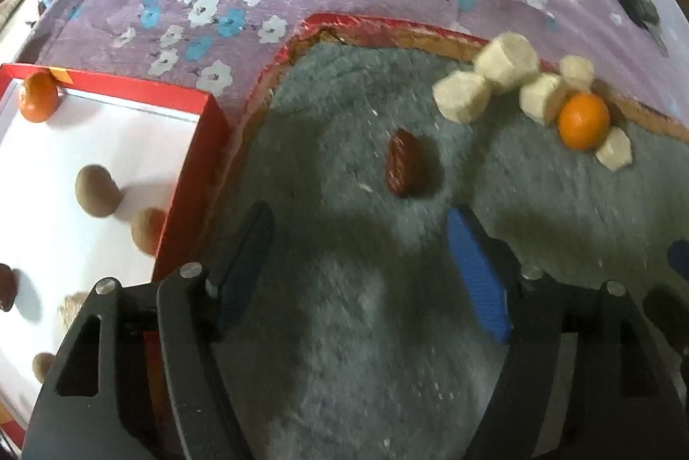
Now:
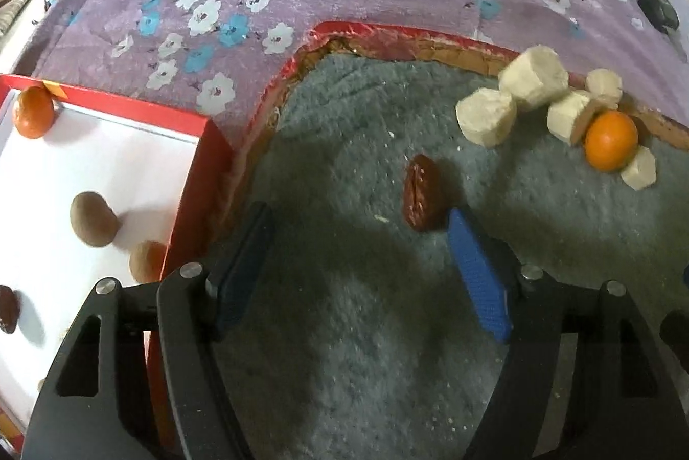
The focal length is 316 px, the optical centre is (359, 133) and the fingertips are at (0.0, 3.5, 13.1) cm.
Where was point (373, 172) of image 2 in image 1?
[358, 145]
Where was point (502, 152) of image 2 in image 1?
[477, 129]
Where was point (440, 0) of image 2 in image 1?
out of view
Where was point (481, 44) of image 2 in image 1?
[458, 34]
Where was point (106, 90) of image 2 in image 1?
[111, 74]
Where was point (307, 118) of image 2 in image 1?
[299, 98]
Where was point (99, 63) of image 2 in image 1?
[102, 54]
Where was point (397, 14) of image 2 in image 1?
[382, 8]
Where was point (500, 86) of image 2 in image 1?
[474, 69]
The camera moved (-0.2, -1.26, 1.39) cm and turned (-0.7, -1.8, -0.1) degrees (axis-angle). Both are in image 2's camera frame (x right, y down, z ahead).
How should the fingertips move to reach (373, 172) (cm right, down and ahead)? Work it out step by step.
Same point in image 1: (358, 145)
Lens distortion: small
Without the rotation = (358, 145) rotated by (0.7, 1.8, 0.1) degrees = (368, 141)
Disparity in y = 141 - 172 = -31 px
Pixels from centre = 141 - 133 = 8 px
Depth = (focal length * move down - pixels from centre * move ahead) / disparity = (316 * (-1.26) - 8 * 1.39) / (-31) = (-398.16 - 11.12) / (-31) = -409.28 / (-31) = 13.2 cm
Right of the camera = (x - centre x) * depth / focal length = (373 - 359) * 13.2 / 316 = 0.6 cm
Down from the camera = (y - centre y) * depth / focal length = (172 - 133) * 13.2 / 316 = 1.6 cm
From the fingertips = (right, down, depth) - fingertips = (0.6, 1.6, 13.2) - (0.0, 3.5, 13.1) = (0.6, -1.9, 0.1) cm
Between the fingers? maybe
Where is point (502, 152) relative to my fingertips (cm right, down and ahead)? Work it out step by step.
Same point in image 1: (477, 129)
Lens distortion: small
Without the rotation = (477, 129) rotated by (0.7, 1.8, 0.1) degrees = (488, 125)
Disparity in y = 125 - 152 = -27 px
Pixels from centre = 125 - 133 = -8 px
Depth = (focal length * move down - pixels from centre * move ahead) / disparity = (316 * (-1.26) - (-8) * 1.39) / (-27) = (-398.16 - (-11.12)) / (-27) = -387.04 / (-27) = 14.3 cm
Right of the camera ~ 7.0 cm
Down from the camera ~ 1.0 cm
From the fingertips = (right, down, depth) - fingertips = (7.0, 1.0, 14.3) - (0.0, 3.5, 13.1) = (7.0, -2.5, 1.2) cm
Between the fingers? no
